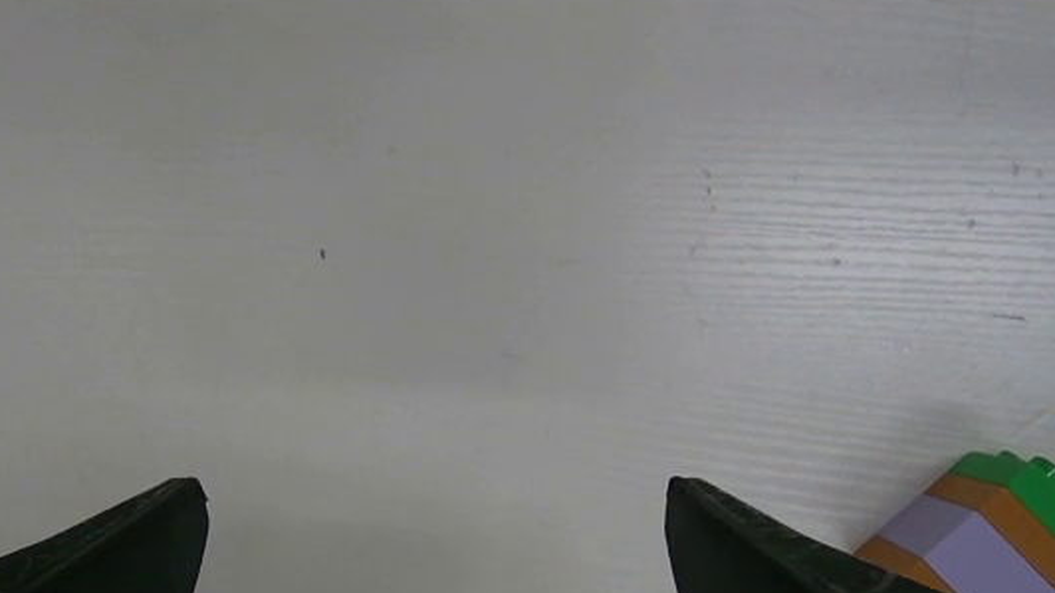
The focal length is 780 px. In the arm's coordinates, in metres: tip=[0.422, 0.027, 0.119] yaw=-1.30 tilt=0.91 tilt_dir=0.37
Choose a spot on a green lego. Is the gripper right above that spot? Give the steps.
Green lego: at (1034, 482)
Spot straight below the gripper: (483, 464)
Error right in the image ≈ 0.150 m
Error up in the image ≈ -0.003 m
Image right, in the arm's axes = (cos(yaw), sin(yaw)) = (cos(-1.30), sin(-1.30)) = (0.267, -0.964)
Image up, in the arm's axes = (-sin(yaw), cos(yaw)) = (0.964, 0.267)
Move = error right × image right + error up × image up = 0.150 × (0.267, -0.964) + (-0.003) × (0.964, 0.267) = (0.037, -0.145) m
Goal = tip + move = (0.422, 0.027) + (0.037, -0.145) = (0.459, -0.118) m
Length of the move = √(0.037² + (-0.145)²) = 0.150 m
Lined up (within 0.02 m)? 0.150 ≥ 0.02, so no
